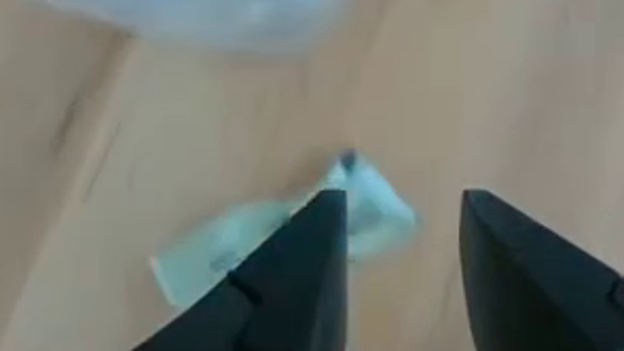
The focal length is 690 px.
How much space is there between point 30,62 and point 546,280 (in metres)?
0.156

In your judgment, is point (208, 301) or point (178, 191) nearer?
point (208, 301)

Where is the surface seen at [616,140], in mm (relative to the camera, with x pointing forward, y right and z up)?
(170, 77, 9)

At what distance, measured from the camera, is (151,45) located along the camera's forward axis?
0.608ft

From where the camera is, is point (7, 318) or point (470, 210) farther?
point (7, 318)

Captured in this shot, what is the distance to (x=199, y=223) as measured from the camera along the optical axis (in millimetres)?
173

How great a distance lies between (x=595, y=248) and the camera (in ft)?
0.539

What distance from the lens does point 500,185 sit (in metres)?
0.170

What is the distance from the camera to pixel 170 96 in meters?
0.181

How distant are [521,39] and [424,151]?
0.134 feet

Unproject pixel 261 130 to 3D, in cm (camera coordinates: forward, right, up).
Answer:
(17.7, -1.3, 1.2)

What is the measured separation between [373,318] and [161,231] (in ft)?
0.182

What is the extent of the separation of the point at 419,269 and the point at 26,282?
0.311ft

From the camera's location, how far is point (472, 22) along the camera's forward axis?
0.180 m

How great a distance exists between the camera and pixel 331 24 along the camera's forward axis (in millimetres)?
183

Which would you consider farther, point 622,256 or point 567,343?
point 622,256

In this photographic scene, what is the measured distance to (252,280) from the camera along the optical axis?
0.251 ft
